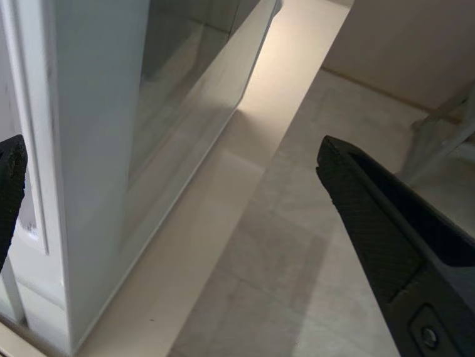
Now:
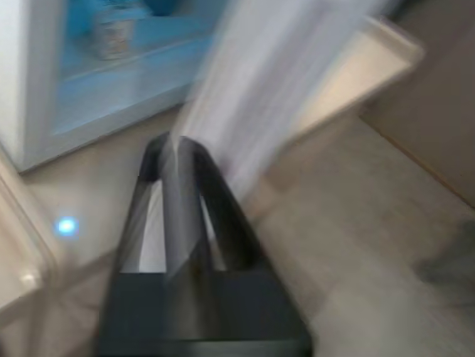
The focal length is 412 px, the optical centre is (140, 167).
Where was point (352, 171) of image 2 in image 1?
[305, 112]
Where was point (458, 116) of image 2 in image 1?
[380, 29]
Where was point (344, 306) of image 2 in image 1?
[346, 244]
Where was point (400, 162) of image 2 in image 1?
[343, 88]
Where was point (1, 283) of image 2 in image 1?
out of view
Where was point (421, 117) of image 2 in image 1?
[348, 40]
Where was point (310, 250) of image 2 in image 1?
[297, 204]
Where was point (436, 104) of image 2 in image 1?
[357, 23]
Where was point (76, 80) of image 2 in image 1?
hidden
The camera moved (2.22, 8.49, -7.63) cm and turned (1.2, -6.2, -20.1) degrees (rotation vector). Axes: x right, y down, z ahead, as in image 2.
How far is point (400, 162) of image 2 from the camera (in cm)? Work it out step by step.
Same point in image 1: (343, 88)
Lens distortion: small
With the camera's turn undone = (343, 88) rotated by (-1.2, 6.2, 20.1) degrees = (415, 179)
Shift in y = 179 - 162 = 17 px
Pixels from centre = 179 - 167 = 12 px
Depth = (focal length · move down - pixels from centre · move ahead) / shift = (412 · 8.49 - 12 · (-7.63)) / 17 = (3497.88 - (-91.56)) / 17 = 3589.44 / 17 = 211.1 cm
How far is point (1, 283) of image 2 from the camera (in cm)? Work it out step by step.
Same point in image 1: out of view, so can't triangulate
Depth by eye ≈ 35.4 cm
